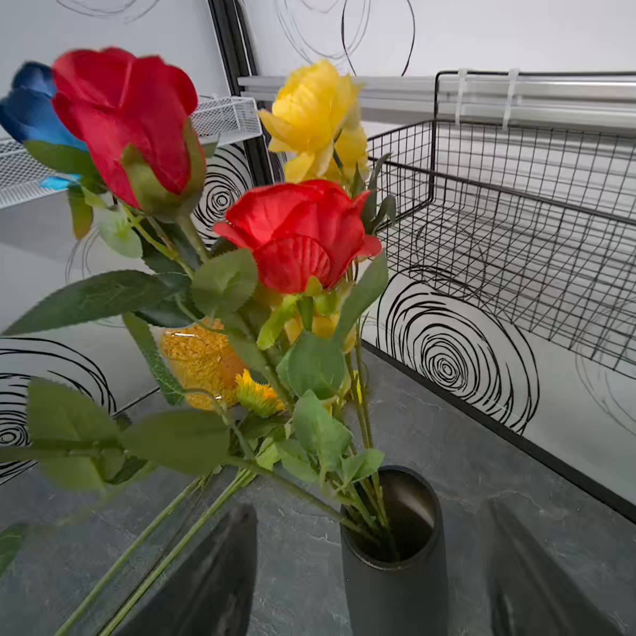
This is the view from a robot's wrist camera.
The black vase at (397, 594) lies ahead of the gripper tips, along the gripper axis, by 75 mm.
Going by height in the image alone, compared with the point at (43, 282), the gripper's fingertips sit lower.
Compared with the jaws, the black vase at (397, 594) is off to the right.
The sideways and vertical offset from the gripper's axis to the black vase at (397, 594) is 19 mm right and 178 mm down.
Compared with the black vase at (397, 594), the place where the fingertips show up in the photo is higher.
